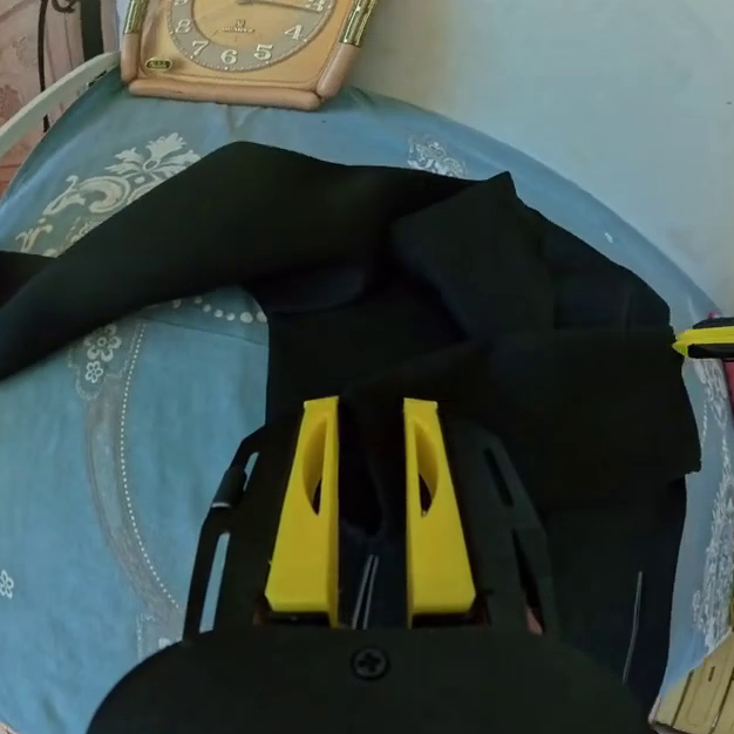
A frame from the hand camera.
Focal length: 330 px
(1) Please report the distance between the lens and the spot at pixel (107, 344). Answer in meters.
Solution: 0.265 meters.
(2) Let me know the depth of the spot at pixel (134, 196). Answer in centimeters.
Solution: 33.7 centimeters.
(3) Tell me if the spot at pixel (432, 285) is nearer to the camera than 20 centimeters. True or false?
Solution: False.
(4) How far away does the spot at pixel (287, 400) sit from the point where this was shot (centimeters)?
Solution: 27.9 centimeters.
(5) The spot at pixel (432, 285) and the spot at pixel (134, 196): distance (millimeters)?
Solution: 392 millimeters.
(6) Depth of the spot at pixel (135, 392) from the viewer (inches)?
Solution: 10.1 inches.
